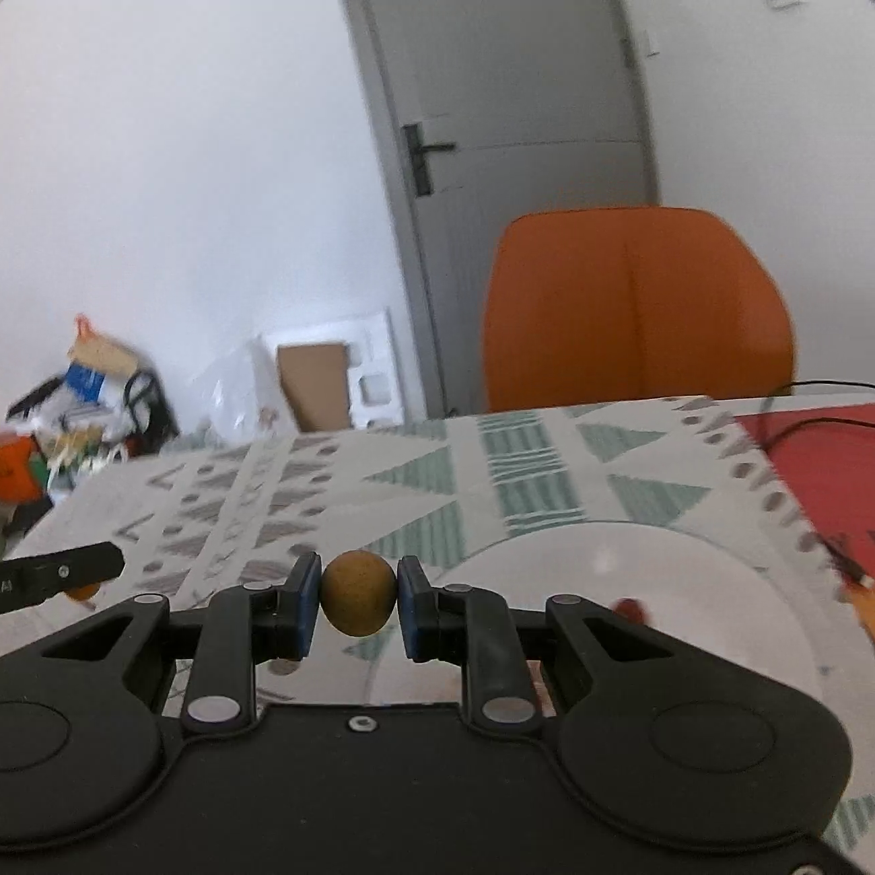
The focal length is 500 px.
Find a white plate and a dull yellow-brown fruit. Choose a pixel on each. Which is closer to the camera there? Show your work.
White plate: pixel (701, 596), depth ~ 20.3 cm
Dull yellow-brown fruit: pixel (357, 596), depth ~ 11.6 cm
Comparison: 11.6 < 20.3
Answer: dull yellow-brown fruit
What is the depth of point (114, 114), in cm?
134.3
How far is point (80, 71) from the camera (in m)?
1.250
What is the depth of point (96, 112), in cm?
133.9
